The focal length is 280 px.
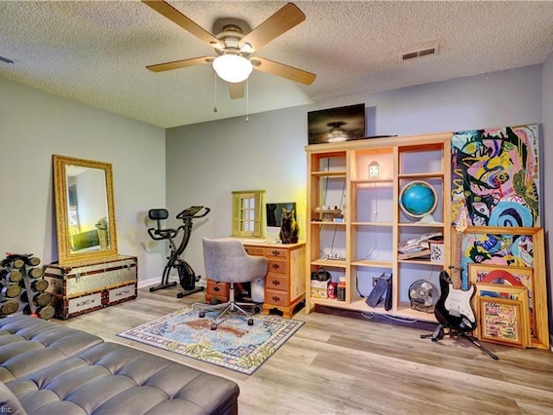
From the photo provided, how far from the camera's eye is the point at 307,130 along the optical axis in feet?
12.4

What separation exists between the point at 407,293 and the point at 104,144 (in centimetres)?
449

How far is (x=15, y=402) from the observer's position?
2.87 feet

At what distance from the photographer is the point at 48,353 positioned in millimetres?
1577

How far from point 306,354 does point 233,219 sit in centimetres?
241

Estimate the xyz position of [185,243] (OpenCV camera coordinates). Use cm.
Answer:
(-139, 55, 443)

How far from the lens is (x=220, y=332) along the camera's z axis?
2817 mm

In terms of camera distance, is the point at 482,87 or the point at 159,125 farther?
the point at 159,125

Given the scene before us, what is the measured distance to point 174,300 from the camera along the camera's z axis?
12.9ft

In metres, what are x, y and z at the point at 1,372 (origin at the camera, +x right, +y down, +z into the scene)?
(-1.29, 0.78, 1.40)

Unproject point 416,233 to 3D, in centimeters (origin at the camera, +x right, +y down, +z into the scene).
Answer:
(159, 29, 314)

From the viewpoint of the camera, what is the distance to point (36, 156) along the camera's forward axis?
11.4ft

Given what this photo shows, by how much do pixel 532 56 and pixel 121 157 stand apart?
5088mm

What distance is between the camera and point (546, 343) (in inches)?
91.9

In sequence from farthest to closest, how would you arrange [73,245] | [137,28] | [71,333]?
[73,245], [137,28], [71,333]

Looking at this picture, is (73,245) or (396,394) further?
(73,245)

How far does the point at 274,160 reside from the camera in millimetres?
4069

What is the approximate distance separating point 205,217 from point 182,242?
1.71ft

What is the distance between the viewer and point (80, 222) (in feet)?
12.5

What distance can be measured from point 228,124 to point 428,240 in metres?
3.27

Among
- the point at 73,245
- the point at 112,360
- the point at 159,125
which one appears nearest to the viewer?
the point at 112,360

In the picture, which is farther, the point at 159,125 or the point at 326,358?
the point at 159,125

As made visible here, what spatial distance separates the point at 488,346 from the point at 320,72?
3.04 metres
